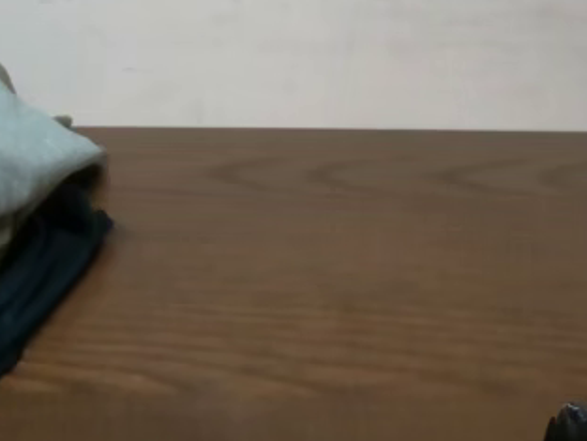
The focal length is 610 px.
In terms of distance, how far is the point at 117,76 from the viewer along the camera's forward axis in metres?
0.59

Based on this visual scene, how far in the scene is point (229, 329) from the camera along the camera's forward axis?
0.36 m

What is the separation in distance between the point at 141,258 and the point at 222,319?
89 mm

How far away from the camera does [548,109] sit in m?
0.62

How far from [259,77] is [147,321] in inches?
12.16

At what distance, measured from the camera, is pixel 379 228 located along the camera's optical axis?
463mm

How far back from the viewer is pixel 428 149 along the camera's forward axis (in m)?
0.59

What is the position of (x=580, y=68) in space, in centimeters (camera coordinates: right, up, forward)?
(27.5, 14.6, 59.8)

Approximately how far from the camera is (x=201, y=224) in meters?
0.46

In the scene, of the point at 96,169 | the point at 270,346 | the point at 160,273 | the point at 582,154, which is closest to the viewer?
the point at 270,346

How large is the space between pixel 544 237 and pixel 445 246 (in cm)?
7.8

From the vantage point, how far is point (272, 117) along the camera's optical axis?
61.3 centimetres

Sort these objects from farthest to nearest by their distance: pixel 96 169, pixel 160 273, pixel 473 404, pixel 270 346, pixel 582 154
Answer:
1. pixel 582 154
2. pixel 96 169
3. pixel 160 273
4. pixel 270 346
5. pixel 473 404

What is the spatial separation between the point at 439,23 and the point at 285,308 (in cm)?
33.6

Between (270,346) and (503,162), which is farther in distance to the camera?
(503,162)

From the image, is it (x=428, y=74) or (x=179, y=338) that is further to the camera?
(x=428, y=74)

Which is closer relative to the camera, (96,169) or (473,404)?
(473,404)

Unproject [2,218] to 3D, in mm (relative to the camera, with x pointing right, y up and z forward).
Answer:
(-161, 1, 328)

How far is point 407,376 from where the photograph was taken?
334mm

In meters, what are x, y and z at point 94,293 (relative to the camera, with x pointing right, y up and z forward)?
(-0.128, -0.047, 0.384)

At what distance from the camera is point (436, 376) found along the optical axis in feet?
1.10

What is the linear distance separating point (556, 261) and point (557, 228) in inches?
1.85

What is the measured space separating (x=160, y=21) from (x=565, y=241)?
39.5 cm
